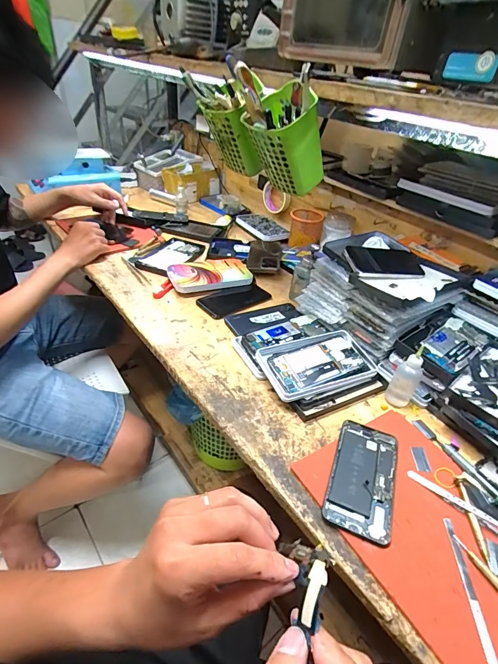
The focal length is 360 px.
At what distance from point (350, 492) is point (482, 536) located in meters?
0.149

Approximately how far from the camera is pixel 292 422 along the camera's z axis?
0.516 meters

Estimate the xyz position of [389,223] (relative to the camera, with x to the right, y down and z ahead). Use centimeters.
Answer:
(31.0, -24.0, 79.4)

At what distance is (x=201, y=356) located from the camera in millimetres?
607

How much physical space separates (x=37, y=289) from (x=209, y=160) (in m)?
0.737

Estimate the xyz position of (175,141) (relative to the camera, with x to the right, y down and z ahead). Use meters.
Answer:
(-0.252, -0.650, 1.226)

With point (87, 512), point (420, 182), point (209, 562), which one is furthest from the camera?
point (87, 512)

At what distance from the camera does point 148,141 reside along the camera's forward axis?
162.0cm

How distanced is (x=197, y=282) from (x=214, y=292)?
0.139 ft

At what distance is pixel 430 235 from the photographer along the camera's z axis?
738 millimetres

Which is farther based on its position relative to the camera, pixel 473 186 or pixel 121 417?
pixel 121 417

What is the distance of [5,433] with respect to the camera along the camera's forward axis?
0.693 m

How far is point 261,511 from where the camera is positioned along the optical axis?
0.933 feet

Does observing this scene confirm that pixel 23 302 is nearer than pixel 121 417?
Yes

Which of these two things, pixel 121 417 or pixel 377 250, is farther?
pixel 121 417

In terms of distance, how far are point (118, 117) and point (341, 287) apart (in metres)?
1.594

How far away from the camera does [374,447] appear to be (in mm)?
484

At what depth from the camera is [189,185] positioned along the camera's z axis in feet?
3.699

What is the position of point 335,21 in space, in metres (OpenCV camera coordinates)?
(0.119, -0.428, 0.493)

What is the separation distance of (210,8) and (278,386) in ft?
2.410

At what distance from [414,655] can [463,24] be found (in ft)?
2.248

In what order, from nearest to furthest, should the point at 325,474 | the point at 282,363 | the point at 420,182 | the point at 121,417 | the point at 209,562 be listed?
the point at 209,562 → the point at 325,474 → the point at 282,363 → the point at 420,182 → the point at 121,417

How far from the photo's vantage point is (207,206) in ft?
3.807
